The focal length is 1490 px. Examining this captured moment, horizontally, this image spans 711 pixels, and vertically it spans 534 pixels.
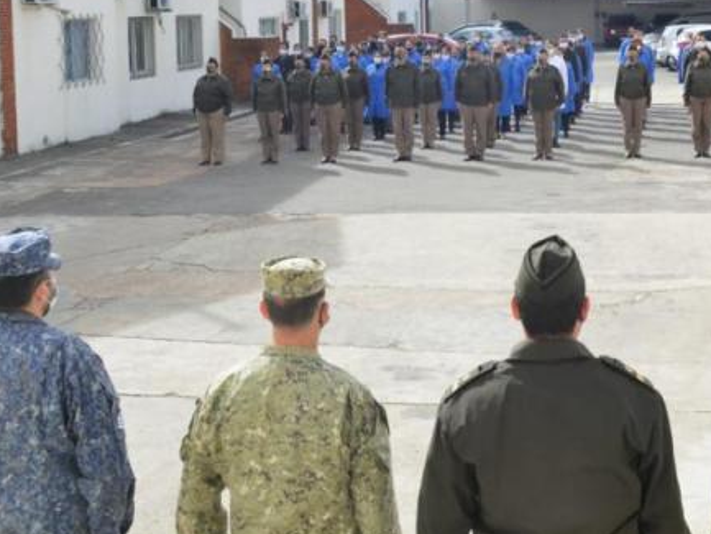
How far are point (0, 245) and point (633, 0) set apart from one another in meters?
63.5

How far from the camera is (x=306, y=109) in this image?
79.9ft

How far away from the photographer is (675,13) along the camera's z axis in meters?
65.3

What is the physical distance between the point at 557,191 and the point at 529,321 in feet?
48.5

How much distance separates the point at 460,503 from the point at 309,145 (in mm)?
21386

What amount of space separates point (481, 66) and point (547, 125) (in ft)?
4.44

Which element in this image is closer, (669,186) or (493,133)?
(669,186)

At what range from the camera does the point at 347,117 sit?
2523 centimetres

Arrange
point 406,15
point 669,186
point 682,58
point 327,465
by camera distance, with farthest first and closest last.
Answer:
point 406,15 → point 682,58 → point 669,186 → point 327,465

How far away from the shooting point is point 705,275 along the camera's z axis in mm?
12854

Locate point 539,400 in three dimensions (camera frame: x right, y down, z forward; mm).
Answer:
(477, 345, 3850)

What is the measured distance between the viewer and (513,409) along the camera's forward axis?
3.86m

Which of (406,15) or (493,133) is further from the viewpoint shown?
(406,15)

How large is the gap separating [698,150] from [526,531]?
18.7 m

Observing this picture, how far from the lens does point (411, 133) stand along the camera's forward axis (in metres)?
22.3

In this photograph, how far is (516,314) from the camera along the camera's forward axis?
4.00m

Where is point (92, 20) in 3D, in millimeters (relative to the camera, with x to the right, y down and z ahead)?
(-4695, -4415, 26822)

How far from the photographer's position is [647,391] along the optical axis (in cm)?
392

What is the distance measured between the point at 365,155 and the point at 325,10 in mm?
20191

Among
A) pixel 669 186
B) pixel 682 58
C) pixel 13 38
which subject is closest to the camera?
pixel 669 186

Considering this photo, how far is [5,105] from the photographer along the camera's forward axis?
76.7 feet

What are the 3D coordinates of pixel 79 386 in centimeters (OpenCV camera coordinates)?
(-80, 35, 440)

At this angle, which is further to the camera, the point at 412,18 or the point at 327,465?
the point at 412,18
